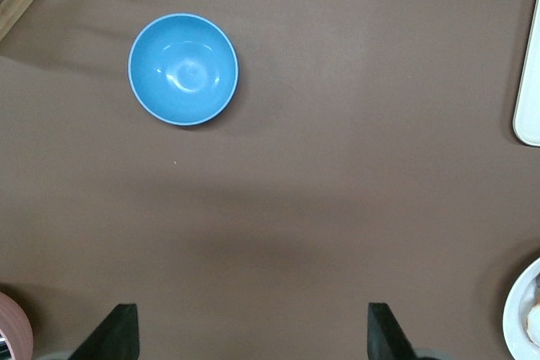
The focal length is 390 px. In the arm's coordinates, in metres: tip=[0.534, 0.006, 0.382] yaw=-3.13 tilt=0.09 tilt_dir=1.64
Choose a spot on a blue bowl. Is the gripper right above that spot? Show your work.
Blue bowl: at (182, 60)
Going straight down, the gripper lands at: (269, 161)
Error right in the image ≈ -0.111 m
Error up in the image ≈ 0.138 m
Image right, in the arm's axes = (cos(yaw), sin(yaw)) = (cos(-3.13), sin(-3.13)) = (-1.000, -0.012)
Image up, in the arm's axes = (-sin(yaw), cos(yaw)) = (0.012, -1.000)
Move = error right * image right + error up * image up = -0.111 * (-1.000, -0.012) + 0.138 * (0.012, -1.000) = (0.113, -0.137) m
Target = tip + move = (0.534, 0.006) + (0.113, -0.137) = (0.647, -0.131) m
Distance to move = sqrt(0.113^2 + (-0.137)^2) = 0.178 m
Lined up (within 0.02 m)? 0.178 >= 0.02, so no
